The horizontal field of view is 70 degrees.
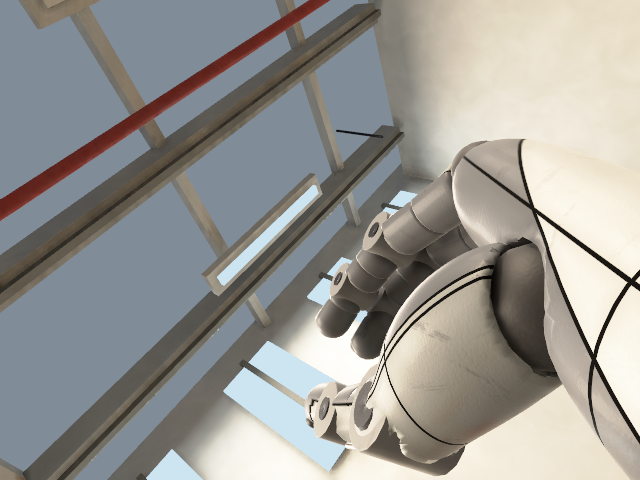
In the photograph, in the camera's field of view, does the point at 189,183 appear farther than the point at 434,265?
Yes

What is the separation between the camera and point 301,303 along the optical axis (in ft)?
17.177

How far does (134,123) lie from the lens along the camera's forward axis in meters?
2.975

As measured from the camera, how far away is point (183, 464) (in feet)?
13.499

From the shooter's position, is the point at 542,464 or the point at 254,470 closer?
the point at 542,464

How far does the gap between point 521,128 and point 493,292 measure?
5.371 meters

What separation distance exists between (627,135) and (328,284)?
330.2 centimetres

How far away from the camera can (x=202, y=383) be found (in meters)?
4.802

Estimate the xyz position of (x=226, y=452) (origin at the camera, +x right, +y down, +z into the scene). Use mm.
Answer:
(-852, 1937, 4145)

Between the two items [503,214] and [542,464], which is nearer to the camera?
[503,214]

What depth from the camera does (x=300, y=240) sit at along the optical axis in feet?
15.805

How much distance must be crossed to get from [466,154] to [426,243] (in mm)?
41

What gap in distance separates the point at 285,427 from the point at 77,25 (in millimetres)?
3552

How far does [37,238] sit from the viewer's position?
307.7cm

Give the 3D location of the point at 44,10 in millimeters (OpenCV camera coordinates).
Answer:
(-1582, -1318, 2611)

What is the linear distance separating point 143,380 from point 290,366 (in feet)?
4.559

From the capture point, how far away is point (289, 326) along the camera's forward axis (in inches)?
198.15

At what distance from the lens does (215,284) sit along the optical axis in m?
4.076

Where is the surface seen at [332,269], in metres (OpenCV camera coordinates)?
(0.149, 0.351, 5.412)

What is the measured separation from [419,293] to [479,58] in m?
5.172

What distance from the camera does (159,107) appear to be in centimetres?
307.3

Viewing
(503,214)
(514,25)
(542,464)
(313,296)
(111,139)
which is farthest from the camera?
(313,296)

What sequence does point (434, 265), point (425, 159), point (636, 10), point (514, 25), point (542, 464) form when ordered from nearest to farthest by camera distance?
point (434, 265)
point (542, 464)
point (636, 10)
point (514, 25)
point (425, 159)
